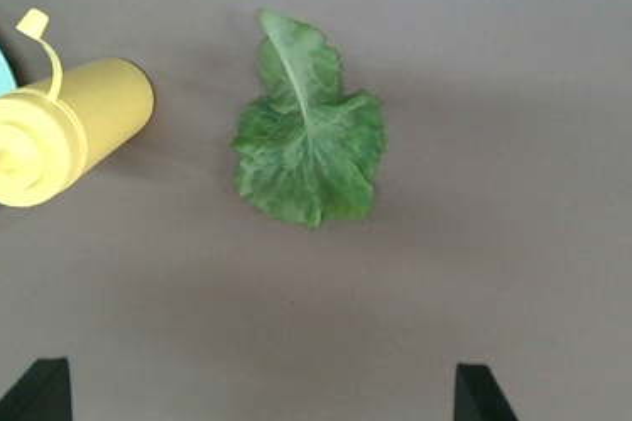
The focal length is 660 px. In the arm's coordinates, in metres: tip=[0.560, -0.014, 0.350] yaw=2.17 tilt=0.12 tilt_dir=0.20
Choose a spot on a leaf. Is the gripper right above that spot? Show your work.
Leaf: pixel (310, 142)
Where the gripper would land: (314, 119)
Error right in the image ≈ -0.004 m
Error up in the image ≈ -0.019 m
Image right, in the arm's axes = (cos(yaw), sin(yaw)) = (cos(2.17), sin(2.17)) = (-0.564, 0.826)
Image up, in the arm's axes = (-sin(yaw), cos(yaw)) = (-0.826, -0.564)
Move = error right × image right + error up × image up = -0.004 × (-0.564, 0.826) + (-0.019) × (-0.826, -0.564) = (0.018, 0.007) m
Target = tip + move = (0.560, -0.014) + (0.018, 0.007) = (0.578, -0.007) m
Length of the move = √(0.018² + 0.007²) = 0.019 m
Lined up (within 0.02 m)? 0.019 < 0.02, so yes
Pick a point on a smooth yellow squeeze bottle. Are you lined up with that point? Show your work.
Smooth yellow squeeze bottle: pixel (39, 137)
Where the gripper would land: (314, 119)
Error right in the image ≈ -0.142 m
Error up in the image ≈ 0.019 m, ignoring height (the point only appears below the landing spot because of the viewpoint)
Image right, in the arm's axes = (cos(yaw), sin(yaw)) = (cos(2.17), sin(2.17)) = (-0.564, 0.826)
Image up, in the arm's axes = (-sin(yaw), cos(yaw)) = (-0.826, -0.564)
Move = error right × image right + error up × image up = -0.142 × (-0.564, 0.826) + 0.019 × (-0.826, -0.564) = (0.064, -0.128) m
Target = tip + move = (0.560, -0.014) + (0.064, -0.128) = (0.624, -0.142) m
Length of the move = √(0.064² + (-0.128)²) = 0.143 m
Lined up (within 0.02 m)? 0.143 ≥ 0.02, so no
